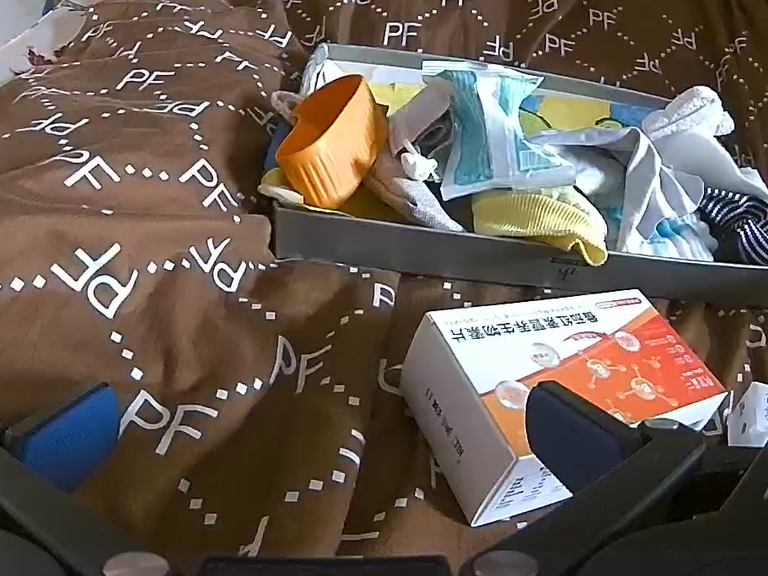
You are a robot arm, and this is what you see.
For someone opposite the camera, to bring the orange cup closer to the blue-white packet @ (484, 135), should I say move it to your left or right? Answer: left
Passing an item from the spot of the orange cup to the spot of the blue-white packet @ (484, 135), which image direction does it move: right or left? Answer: right
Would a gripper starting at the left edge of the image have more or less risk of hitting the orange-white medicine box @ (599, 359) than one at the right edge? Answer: less
